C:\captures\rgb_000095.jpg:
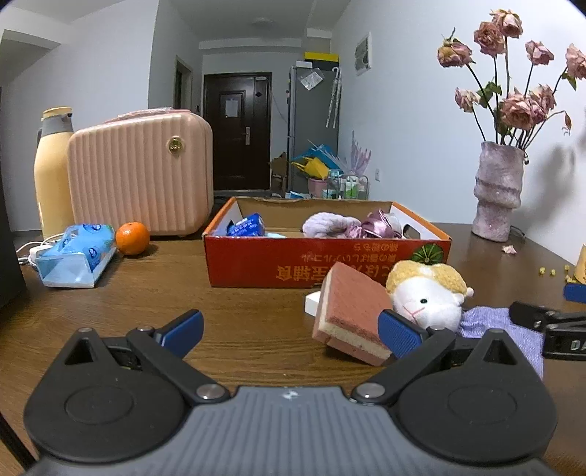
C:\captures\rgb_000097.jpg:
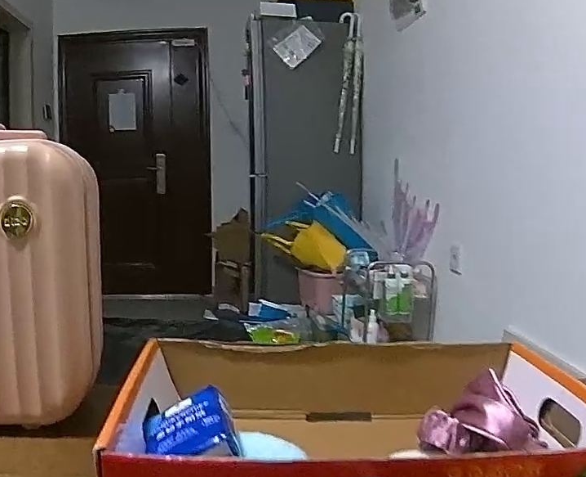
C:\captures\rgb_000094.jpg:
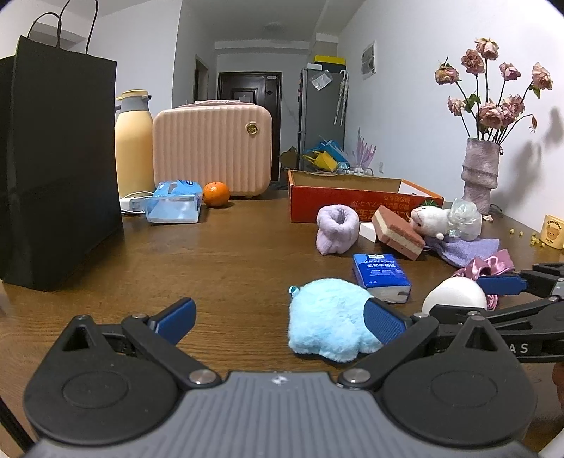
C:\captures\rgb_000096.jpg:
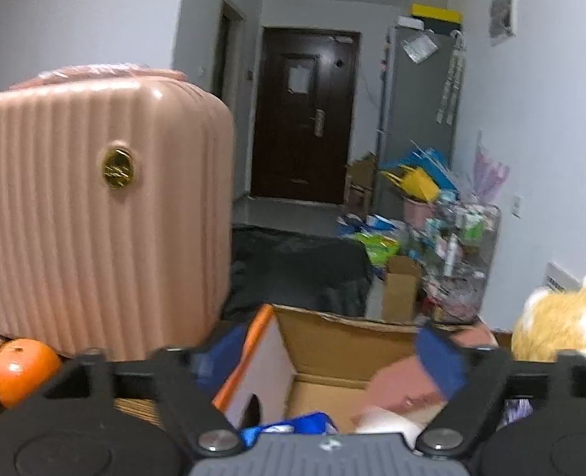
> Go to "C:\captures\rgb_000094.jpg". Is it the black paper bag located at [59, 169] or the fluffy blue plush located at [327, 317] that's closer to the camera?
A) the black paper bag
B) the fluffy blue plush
B)
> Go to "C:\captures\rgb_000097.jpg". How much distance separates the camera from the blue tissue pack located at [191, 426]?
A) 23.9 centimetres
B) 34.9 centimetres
B)
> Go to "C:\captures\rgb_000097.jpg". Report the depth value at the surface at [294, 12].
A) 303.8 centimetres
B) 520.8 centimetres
A)
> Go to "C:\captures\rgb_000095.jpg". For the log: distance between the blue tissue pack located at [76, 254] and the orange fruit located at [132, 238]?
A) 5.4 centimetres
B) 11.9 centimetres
B)
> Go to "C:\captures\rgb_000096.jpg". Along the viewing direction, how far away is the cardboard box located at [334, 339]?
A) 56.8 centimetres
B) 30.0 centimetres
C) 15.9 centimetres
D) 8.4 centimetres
B)
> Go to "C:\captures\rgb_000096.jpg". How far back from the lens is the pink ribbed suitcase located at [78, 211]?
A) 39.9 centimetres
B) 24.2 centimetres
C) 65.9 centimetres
B)
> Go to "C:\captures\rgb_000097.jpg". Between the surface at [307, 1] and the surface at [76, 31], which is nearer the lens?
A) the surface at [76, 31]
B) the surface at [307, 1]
B)
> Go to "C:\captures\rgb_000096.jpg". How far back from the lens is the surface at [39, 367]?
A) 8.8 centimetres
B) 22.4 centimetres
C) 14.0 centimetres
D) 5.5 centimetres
B)
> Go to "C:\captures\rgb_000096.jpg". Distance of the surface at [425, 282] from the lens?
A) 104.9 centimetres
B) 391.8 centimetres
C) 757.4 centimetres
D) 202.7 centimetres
D)
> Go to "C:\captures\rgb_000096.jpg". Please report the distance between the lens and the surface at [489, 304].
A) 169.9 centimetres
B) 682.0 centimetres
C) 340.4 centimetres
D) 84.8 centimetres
A)
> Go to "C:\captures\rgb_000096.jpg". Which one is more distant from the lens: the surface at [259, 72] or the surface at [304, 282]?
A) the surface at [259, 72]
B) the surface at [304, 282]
A)
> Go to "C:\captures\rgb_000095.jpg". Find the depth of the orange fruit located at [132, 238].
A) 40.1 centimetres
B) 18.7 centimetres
A)
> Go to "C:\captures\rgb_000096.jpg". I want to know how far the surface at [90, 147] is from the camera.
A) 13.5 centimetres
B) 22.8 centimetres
B)
